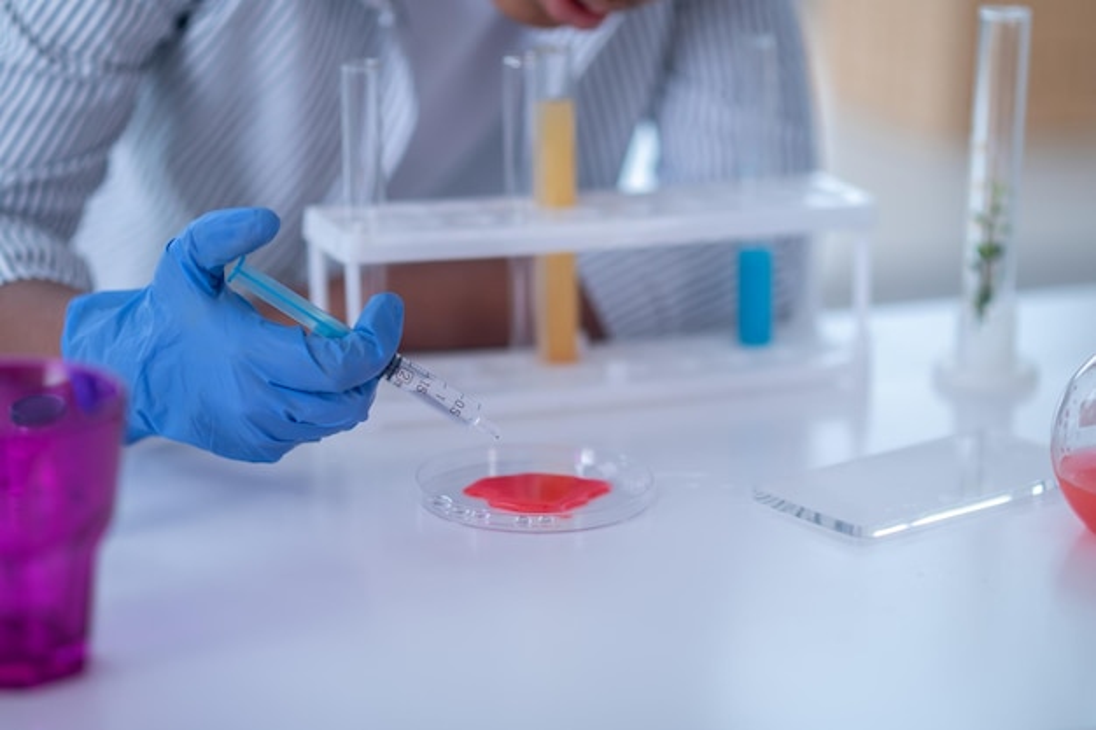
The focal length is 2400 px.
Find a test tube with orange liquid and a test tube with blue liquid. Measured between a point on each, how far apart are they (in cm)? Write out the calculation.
Test tube with orange liquid: pixel (547, 189), depth ~ 108.5 cm
Test tube with blue liquid: pixel (753, 174), depth ~ 113.2 cm
Gap across the image ~ 9.8 cm
Depth gap = 113.2 - 108.5 = 4.7 cm
Total distance = sqrt(gap across the image**2 + depth gap**2) = sqrt(9.8**2 + 4.7**2) = 10.9 cm
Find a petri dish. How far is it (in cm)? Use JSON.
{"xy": [548, 464], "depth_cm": 97.6}
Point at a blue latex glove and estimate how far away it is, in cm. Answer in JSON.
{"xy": [230, 352], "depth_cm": 90.9}
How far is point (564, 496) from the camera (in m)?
0.944
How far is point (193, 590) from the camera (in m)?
0.876
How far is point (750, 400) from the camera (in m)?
1.085
